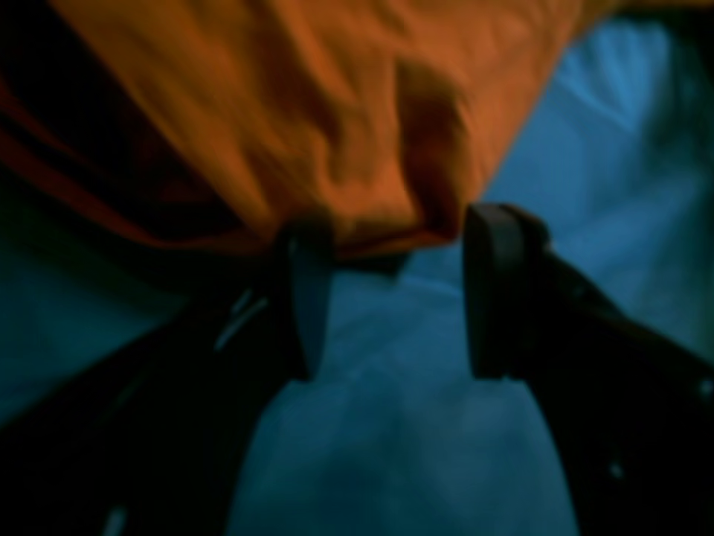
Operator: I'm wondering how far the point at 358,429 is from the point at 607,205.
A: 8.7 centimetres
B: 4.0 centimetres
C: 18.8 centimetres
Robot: C: 18.8 centimetres
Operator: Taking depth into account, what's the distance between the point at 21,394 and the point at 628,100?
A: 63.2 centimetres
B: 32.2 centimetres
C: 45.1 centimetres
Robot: B: 32.2 centimetres
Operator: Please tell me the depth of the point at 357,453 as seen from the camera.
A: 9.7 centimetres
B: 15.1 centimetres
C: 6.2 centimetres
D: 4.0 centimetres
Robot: B: 15.1 centimetres
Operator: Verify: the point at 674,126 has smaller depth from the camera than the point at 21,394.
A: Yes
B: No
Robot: B: No
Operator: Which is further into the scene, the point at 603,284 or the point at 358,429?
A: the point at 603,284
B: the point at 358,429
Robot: A: the point at 603,284
